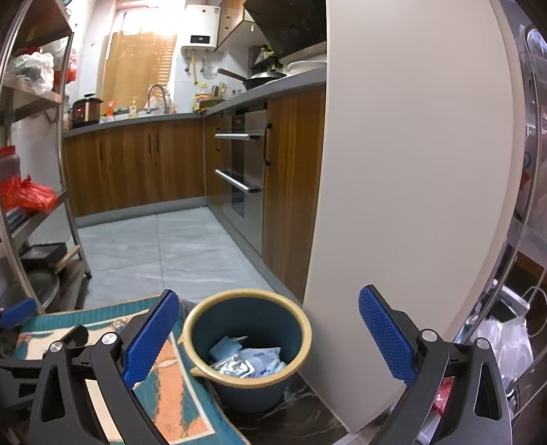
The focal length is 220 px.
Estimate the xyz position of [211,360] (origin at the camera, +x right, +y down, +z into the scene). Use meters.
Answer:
(-0.156, 0.345, 0.467)

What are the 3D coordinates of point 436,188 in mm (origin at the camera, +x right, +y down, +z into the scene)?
(188, -40, 205)

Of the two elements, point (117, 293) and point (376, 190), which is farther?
point (117, 293)

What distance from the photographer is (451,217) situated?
0.635 ft

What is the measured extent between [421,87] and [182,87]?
88.82 inches

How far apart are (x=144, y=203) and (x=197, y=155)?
57.4 centimetres

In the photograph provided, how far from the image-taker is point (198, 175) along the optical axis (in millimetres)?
1717

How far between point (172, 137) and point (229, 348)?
1545 millimetres

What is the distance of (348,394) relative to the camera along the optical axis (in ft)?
1.21

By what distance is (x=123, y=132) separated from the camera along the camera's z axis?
1.28m

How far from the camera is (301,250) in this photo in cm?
67.3

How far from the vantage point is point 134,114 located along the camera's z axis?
1624mm

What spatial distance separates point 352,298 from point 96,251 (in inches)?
56.52

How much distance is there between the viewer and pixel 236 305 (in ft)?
1.69

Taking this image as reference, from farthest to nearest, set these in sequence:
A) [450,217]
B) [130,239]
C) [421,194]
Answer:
[130,239], [421,194], [450,217]

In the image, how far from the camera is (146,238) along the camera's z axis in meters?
1.27

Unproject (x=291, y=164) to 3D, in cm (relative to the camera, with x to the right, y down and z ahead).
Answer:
(5.4, -17.2, 64.4)

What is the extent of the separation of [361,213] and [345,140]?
11.4 cm

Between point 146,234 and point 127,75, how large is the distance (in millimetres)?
1676

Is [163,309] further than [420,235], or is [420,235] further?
[420,235]

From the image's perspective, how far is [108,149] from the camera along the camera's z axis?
4.160 ft

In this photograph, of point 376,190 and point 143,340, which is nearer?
point 143,340

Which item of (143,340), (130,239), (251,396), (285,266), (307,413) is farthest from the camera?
(130,239)
